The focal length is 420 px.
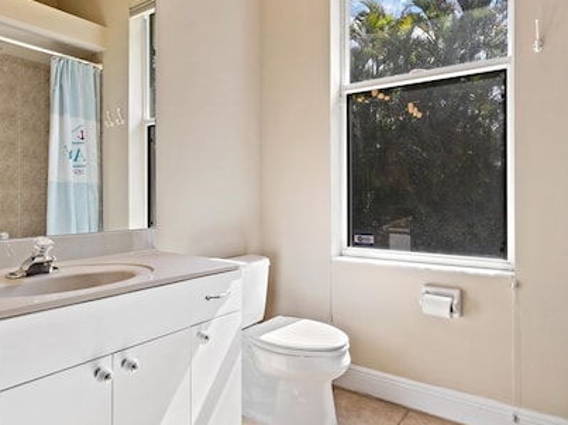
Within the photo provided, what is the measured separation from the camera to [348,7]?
2341 mm

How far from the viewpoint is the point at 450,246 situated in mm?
2083

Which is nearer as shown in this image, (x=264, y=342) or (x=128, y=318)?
(x=128, y=318)

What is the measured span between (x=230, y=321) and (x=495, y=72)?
1.62m

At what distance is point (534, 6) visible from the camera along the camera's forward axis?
1742 mm

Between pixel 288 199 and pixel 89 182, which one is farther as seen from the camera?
pixel 288 199

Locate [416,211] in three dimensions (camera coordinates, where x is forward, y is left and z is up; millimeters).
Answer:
(2176, -687, 7)

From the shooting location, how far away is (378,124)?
228cm

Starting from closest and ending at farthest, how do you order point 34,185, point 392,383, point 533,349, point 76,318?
point 76,318
point 34,185
point 533,349
point 392,383

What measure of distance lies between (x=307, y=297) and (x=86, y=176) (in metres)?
1.35

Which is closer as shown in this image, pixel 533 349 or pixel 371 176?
pixel 533 349

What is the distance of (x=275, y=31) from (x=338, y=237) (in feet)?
4.22

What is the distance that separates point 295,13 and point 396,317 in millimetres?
1787

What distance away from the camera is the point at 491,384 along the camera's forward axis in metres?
1.92

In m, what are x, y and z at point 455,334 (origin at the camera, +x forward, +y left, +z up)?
(1.99, -0.81, -0.57)

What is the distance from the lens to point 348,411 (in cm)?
210

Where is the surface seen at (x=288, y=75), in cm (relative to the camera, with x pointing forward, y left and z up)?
(244, -3, 81)

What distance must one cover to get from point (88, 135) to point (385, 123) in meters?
1.47

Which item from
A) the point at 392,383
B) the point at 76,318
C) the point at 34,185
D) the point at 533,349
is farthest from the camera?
the point at 392,383

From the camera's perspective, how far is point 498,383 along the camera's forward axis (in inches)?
74.9

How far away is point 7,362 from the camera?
950 mm

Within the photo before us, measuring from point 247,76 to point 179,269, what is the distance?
141 centimetres

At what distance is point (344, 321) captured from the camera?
2.31 metres
